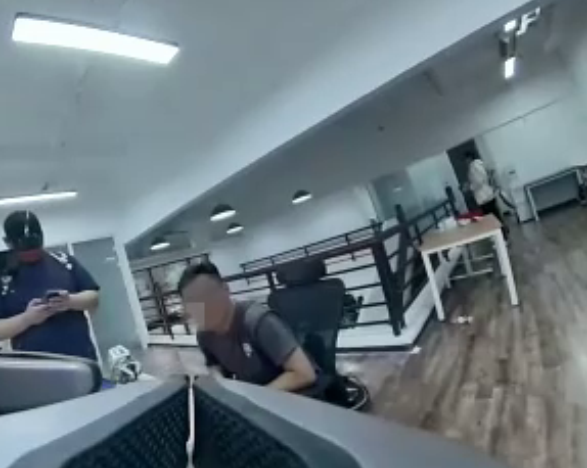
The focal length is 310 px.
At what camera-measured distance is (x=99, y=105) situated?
3094 mm

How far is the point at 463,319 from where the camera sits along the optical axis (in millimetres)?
2862

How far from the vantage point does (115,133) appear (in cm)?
382.3

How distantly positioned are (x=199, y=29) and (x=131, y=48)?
129.5 cm

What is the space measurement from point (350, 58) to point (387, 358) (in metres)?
2.52

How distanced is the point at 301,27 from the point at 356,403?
312.4cm

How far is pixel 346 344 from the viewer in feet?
9.96

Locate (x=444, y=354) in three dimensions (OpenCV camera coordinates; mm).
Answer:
(1198, 903, 2353)

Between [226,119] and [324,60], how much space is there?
1.34 metres

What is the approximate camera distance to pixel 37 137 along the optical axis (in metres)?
3.04

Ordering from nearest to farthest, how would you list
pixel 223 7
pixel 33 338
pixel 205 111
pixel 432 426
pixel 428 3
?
pixel 33 338 < pixel 432 426 < pixel 428 3 < pixel 223 7 < pixel 205 111

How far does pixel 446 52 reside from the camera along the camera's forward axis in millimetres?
2163

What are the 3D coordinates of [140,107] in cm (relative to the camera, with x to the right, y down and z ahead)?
(-192.1, -170.0, 351.1)

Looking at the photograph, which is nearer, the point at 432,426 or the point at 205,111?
the point at 432,426

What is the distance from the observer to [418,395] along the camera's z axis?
1918 mm

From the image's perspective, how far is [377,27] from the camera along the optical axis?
235.3cm

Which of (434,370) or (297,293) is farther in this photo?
(434,370)

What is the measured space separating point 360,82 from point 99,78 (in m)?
2.68

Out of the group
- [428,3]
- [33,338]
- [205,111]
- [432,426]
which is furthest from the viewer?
[205,111]

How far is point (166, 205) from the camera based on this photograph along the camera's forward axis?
4.32 metres

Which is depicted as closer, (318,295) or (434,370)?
(318,295)

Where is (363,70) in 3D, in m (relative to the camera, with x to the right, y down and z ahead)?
(0.632, -1.332, 2.487)

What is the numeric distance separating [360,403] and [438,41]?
254.1 centimetres
